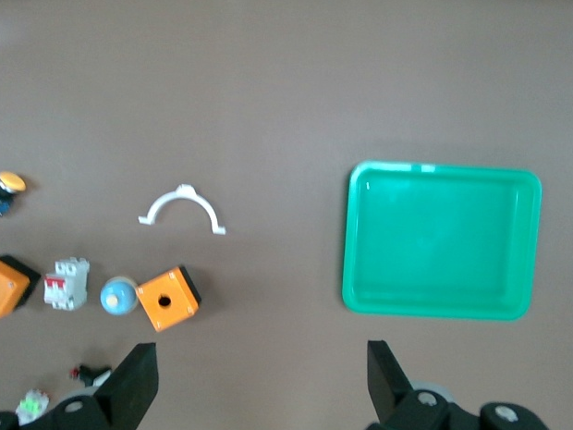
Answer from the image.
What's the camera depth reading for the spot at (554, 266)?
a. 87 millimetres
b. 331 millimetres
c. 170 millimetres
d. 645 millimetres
d
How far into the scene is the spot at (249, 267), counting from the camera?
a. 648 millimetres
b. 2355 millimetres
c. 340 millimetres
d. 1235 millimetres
a
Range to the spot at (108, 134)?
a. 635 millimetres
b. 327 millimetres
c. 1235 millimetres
a
